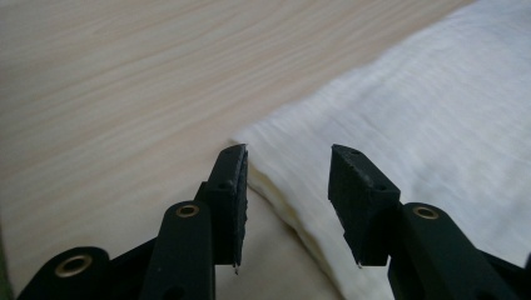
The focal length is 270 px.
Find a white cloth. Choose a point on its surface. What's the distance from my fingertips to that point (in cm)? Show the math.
Where the fingertips would meet: pixel (288, 168), depth ~ 11.4 cm
White cloth: pixel (428, 109), depth ~ 18.0 cm
Ahead = object depth - fingertip depth = 18.0 - 11.4 = 6.6 cm
Right of the fingertips ~ 9.9 cm
Down from the fingertips ~ -3.5 cm
Total distance = sqrt(ahead**2 + right**2 + down**2) = sqrt(6.6**2 + 9.9**2 + (-3.5)**2) = 12.4 cm
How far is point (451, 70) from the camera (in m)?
0.200
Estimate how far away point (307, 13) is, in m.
0.237
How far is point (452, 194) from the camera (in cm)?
14.8
